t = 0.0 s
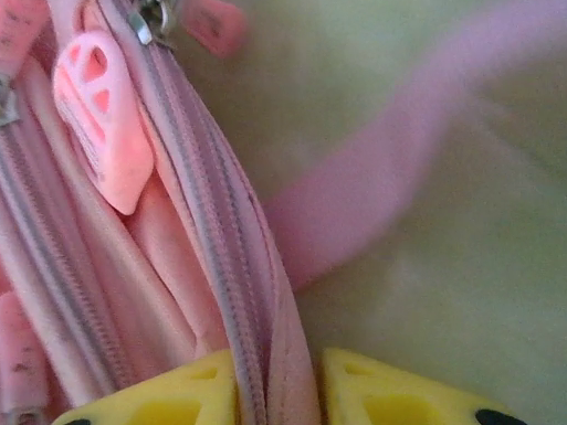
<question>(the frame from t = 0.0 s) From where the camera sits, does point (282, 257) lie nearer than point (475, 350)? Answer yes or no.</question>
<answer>No.</answer>
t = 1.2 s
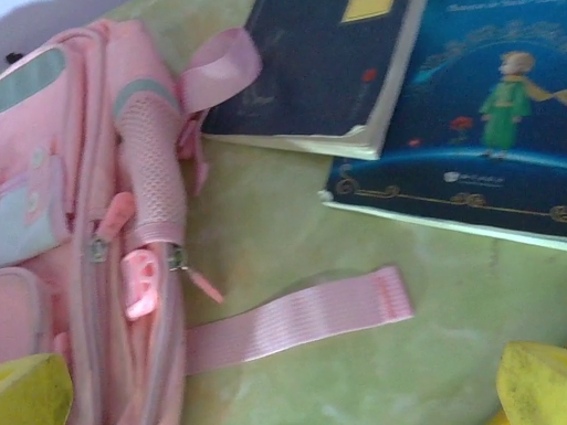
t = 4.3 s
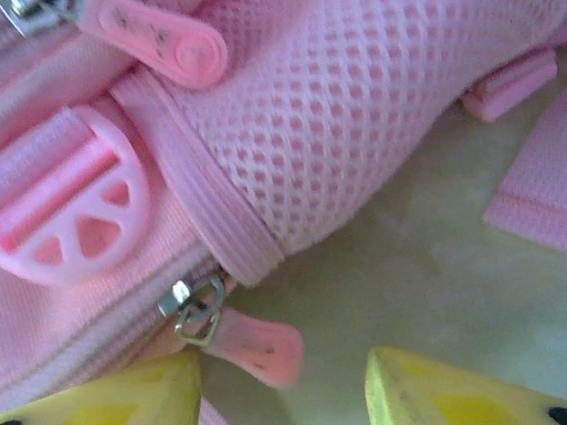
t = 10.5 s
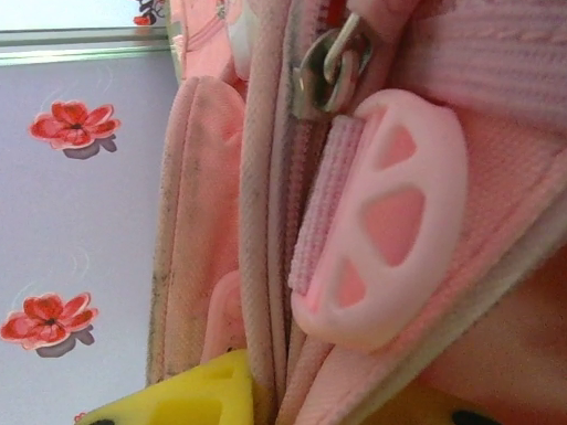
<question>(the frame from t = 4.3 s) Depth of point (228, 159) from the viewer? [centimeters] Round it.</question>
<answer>Roughly 8 centimetres from the viewpoint.</answer>
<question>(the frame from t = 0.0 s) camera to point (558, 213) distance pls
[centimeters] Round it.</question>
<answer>About 7 centimetres.</answer>
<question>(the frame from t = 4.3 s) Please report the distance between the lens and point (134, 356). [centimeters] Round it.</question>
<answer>The camera is 9 centimetres from point (134, 356).</answer>
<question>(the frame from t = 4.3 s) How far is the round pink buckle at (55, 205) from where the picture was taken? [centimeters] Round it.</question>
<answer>It's about 8 centimetres away.</answer>
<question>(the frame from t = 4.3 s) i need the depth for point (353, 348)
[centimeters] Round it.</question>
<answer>The depth is 13 centimetres.</answer>
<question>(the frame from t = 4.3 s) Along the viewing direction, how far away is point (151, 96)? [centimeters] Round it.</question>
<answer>Depth: 9 centimetres.</answer>
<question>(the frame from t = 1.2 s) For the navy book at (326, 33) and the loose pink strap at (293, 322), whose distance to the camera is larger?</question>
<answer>The navy book is more distant.</answer>
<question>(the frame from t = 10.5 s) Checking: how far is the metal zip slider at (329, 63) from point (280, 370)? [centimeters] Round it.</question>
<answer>Estimated: 5 centimetres.</answer>
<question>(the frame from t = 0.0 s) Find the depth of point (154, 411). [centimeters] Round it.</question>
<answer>7 centimetres or so.</answer>
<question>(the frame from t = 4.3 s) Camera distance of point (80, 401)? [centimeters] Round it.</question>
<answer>7 centimetres or so.</answer>
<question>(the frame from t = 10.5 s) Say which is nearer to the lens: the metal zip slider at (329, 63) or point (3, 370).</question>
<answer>the metal zip slider at (329, 63)</answer>
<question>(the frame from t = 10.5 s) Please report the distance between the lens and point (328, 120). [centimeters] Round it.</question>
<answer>Approximately 7 centimetres.</answer>
